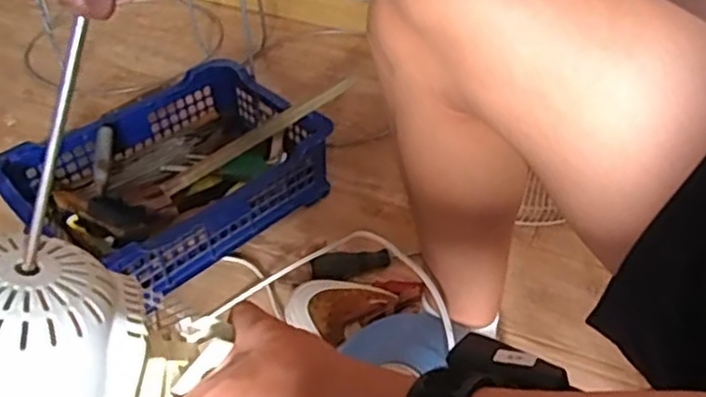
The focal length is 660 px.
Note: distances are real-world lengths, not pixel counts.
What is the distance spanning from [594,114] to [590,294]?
484mm

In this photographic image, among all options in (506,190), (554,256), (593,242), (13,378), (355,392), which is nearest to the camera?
(13,378)

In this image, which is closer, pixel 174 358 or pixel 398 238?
pixel 174 358

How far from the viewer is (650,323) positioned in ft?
1.447

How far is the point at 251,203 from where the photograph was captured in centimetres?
86.2

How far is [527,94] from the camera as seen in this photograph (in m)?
0.405

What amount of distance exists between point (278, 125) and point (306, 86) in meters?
0.282

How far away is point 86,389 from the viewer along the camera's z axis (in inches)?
13.90

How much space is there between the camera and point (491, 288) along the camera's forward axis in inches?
23.32

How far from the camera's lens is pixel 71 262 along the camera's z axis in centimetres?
36.1

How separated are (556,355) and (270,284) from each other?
1.177 feet

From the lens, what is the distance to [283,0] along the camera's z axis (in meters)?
1.315

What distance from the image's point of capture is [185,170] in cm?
89.4

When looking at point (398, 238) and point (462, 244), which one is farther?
point (398, 238)

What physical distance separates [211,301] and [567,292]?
1.462 feet

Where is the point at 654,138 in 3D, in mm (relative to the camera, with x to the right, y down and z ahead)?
(186, -37, 389)

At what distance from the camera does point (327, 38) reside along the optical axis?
1.275m

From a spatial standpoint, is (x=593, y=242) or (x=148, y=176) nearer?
(x=593, y=242)

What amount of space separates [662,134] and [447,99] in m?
0.147

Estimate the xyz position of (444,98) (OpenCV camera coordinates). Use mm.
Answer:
(66, -72, 464)

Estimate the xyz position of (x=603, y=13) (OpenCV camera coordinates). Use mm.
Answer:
(151, -112, 383)

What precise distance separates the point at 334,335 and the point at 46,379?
41.8cm

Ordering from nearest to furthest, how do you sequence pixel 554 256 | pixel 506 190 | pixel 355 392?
1. pixel 355 392
2. pixel 506 190
3. pixel 554 256
